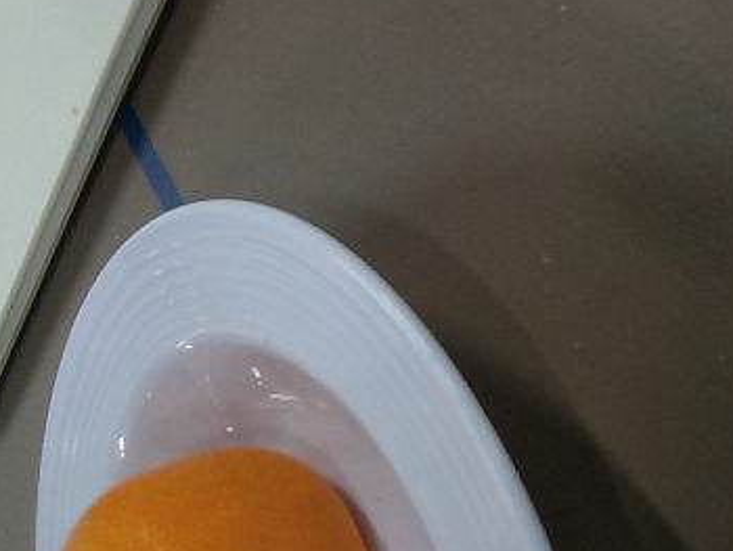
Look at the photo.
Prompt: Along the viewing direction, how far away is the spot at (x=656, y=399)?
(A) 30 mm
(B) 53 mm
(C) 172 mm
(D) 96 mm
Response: C

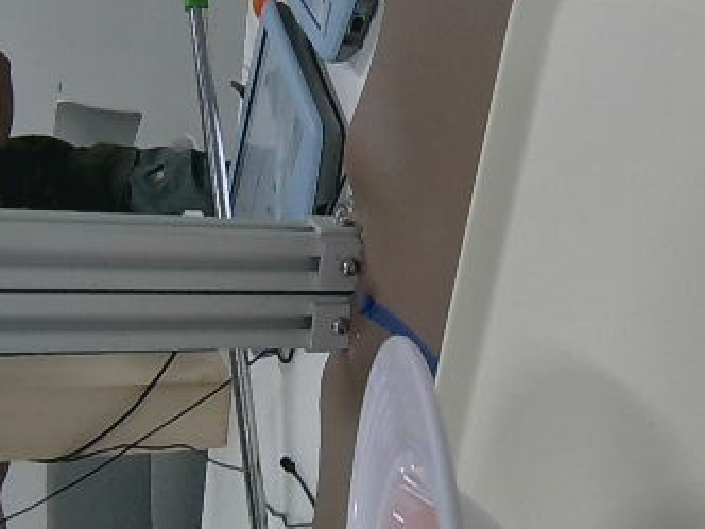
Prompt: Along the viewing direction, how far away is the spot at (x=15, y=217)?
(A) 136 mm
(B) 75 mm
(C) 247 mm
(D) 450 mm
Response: D

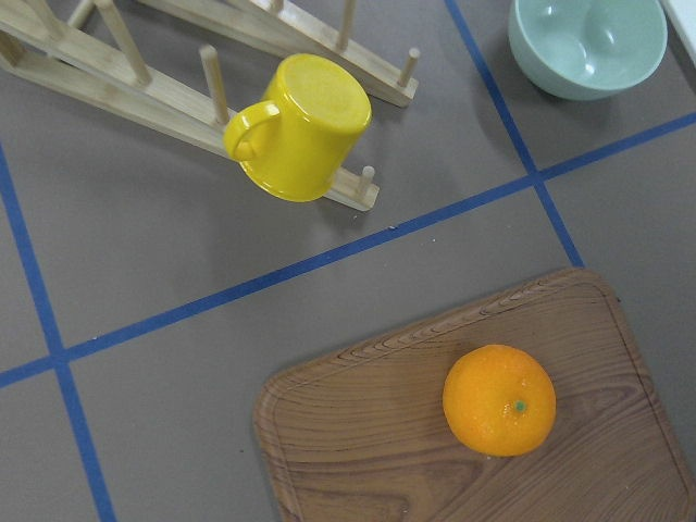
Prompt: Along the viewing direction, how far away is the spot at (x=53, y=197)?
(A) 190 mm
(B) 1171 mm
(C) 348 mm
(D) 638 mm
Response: C

